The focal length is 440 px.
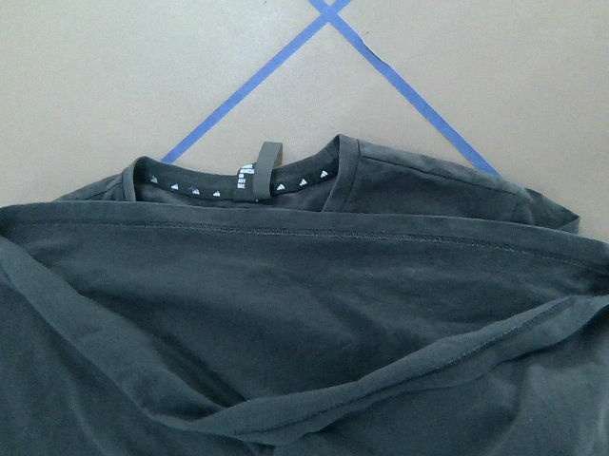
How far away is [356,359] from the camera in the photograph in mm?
343

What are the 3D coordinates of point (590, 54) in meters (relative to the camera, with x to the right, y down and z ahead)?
(0.227, -0.137, 0.348)

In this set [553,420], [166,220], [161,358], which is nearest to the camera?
[553,420]

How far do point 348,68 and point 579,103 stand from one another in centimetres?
18.6

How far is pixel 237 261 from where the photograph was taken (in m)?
0.370

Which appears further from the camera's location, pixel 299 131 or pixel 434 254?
pixel 299 131

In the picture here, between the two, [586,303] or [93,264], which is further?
[93,264]

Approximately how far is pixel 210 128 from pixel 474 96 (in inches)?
8.91

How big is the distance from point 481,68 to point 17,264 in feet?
1.378

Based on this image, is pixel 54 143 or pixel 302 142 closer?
pixel 302 142

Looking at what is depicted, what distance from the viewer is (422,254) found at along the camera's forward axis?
34.8cm

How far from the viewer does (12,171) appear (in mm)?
417

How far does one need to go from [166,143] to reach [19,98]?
0.545 ft

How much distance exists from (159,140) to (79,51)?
5.09 inches

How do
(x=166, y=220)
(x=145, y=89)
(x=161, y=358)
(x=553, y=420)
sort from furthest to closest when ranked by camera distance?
(x=145, y=89)
(x=166, y=220)
(x=161, y=358)
(x=553, y=420)

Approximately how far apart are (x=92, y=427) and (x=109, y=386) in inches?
1.33

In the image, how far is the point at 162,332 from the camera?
371 millimetres

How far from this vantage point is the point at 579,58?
1.147ft

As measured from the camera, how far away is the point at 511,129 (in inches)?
13.83

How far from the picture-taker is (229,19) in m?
0.407

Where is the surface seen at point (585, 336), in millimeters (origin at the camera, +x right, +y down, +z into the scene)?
(202, 80, 316)

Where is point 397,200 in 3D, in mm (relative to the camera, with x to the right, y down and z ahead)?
(74, -21, 356)

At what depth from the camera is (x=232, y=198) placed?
378 millimetres
